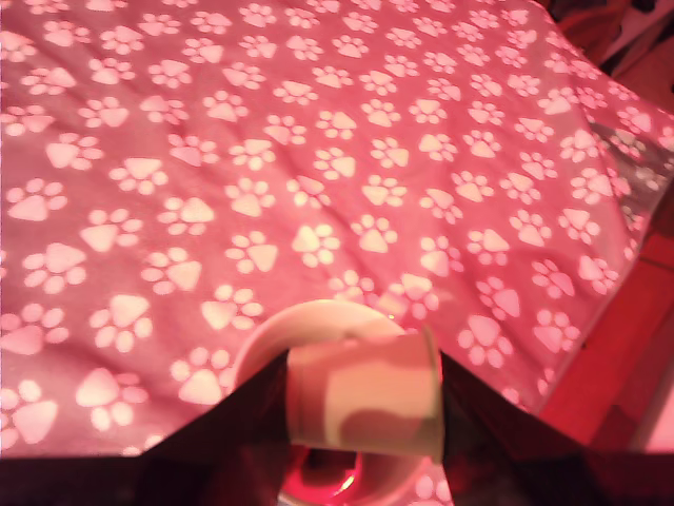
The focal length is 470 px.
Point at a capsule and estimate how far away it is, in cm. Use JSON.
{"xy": [363, 391], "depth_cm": 10.9}
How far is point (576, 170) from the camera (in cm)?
40.2
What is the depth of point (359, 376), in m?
0.110
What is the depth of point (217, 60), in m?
0.393
